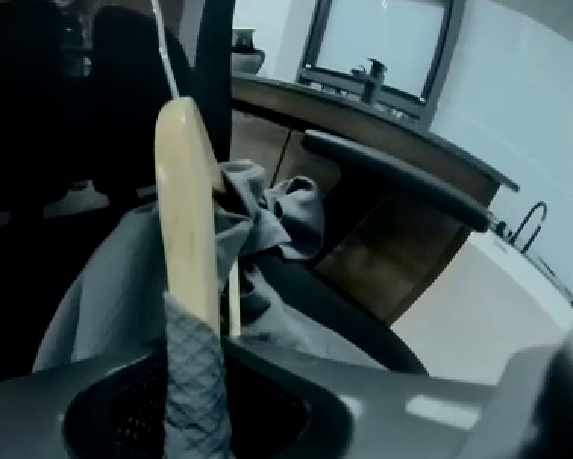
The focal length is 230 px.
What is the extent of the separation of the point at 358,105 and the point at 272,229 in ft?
0.89

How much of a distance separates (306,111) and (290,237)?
266mm

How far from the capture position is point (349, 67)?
4.925 ft

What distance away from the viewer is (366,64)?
4.725 feet

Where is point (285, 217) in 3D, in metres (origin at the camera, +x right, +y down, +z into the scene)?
(-0.001, -0.017, 0.335)

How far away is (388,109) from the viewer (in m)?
1.42

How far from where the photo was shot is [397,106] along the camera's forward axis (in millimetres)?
1379

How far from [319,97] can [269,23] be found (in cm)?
151.7

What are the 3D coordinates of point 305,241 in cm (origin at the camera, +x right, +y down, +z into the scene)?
(2.8, 1.7, 34.4)

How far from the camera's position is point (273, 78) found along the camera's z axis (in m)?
1.48

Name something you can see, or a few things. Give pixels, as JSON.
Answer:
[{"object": "wooden hanger", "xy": [185, 208]}]

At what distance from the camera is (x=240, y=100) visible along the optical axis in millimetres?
523

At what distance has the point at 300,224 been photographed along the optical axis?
33.7cm

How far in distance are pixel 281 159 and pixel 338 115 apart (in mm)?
163

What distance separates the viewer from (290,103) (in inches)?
17.82
